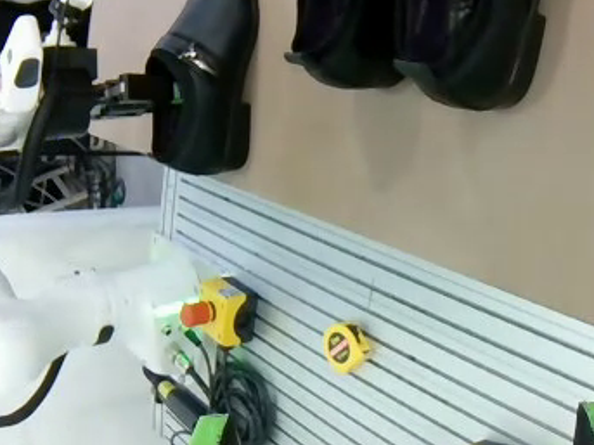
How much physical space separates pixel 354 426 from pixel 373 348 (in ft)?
0.399

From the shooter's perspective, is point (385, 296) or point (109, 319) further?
point (109, 319)

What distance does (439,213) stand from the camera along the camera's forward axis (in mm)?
493

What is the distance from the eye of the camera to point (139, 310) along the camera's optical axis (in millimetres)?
957

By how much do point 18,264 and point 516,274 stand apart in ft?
6.107

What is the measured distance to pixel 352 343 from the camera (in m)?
0.744

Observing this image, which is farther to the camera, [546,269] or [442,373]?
[442,373]

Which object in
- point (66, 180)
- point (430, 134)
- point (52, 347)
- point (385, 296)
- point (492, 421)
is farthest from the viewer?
point (66, 180)

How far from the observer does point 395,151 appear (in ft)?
1.716

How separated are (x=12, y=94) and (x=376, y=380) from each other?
52.2cm

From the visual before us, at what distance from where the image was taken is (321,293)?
2.678 feet

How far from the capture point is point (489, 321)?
0.616 m

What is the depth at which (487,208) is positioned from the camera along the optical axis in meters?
0.456

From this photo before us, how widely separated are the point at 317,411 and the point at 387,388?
0.147m

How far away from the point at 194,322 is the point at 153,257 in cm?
29.1

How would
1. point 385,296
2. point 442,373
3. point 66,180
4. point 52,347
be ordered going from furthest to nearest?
point 66,180 → point 52,347 → point 385,296 → point 442,373

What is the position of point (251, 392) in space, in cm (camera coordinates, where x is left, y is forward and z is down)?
(7.2, 93.0, 25.5)

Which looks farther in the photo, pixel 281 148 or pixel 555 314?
pixel 281 148

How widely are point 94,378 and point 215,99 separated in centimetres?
178.2

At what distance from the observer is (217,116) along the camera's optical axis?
0.631 metres

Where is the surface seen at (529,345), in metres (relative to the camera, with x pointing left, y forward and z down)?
(-0.227, 0.582, 0.122)

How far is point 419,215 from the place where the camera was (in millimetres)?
508

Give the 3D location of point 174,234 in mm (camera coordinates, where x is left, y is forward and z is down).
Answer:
(219, 1104, 21)
